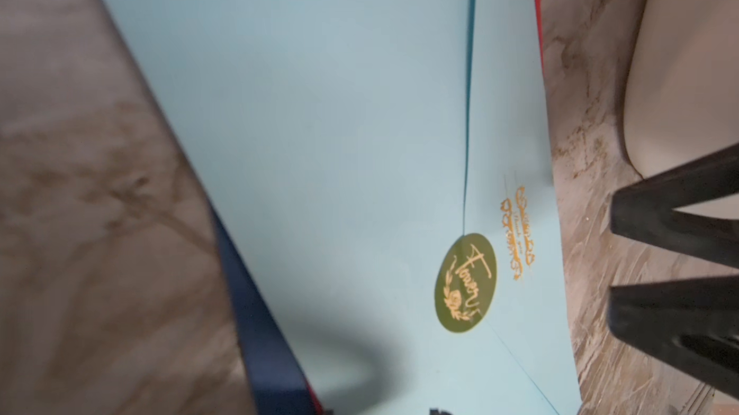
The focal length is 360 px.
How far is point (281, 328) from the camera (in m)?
0.08
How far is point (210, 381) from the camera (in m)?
0.08
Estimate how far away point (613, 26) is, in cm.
16.4
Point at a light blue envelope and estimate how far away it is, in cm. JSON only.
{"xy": [310, 46], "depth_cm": 7.4}
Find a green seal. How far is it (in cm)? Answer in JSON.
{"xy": [465, 281], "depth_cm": 12.1}
